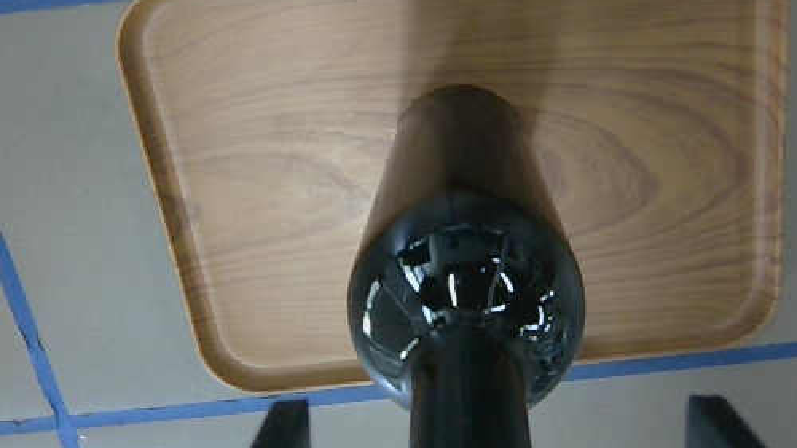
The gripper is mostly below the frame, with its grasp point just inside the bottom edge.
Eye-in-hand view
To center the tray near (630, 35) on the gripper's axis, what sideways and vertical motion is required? right: 7.6 cm, up: 9.5 cm
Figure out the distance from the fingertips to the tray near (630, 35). ~23.4 cm
